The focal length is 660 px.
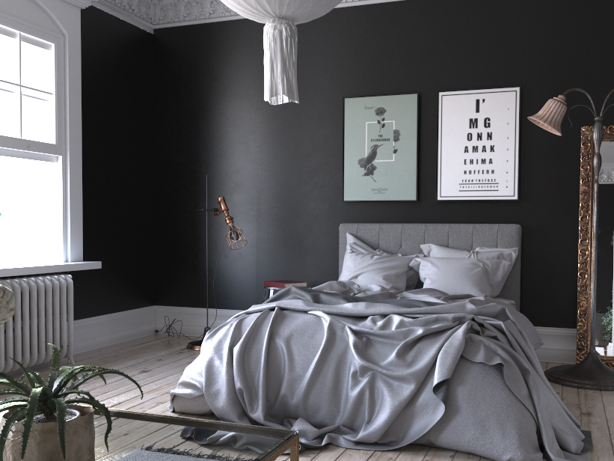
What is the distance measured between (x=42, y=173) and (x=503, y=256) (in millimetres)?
4437

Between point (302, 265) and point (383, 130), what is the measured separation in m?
1.65

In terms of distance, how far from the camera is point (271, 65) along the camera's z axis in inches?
124

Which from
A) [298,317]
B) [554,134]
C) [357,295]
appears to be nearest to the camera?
[298,317]

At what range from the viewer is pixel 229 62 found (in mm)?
7414

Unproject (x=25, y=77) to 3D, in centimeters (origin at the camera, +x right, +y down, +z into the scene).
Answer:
(-244, -132, 584)

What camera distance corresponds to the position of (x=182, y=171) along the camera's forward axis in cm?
764

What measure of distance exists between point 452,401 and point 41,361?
3.64 m

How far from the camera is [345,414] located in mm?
3874

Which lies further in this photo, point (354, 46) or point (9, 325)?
point (354, 46)

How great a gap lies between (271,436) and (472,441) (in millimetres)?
1768

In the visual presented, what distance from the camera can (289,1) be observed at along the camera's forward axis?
3043 millimetres

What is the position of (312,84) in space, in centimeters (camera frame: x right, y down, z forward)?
(6, -154, 706)

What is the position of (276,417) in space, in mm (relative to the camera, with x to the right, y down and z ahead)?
(-190, 1154, 4062)

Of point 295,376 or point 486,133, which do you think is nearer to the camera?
point 295,376

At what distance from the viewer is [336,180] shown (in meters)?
6.96

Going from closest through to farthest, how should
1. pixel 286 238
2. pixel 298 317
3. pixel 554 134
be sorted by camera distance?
pixel 298 317 < pixel 554 134 < pixel 286 238

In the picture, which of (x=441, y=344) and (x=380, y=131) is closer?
(x=441, y=344)

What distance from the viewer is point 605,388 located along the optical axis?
506 centimetres

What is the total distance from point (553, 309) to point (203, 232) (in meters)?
3.82

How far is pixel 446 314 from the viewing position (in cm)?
402

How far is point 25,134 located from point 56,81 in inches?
24.9

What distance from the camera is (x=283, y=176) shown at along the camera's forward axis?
7.19 metres
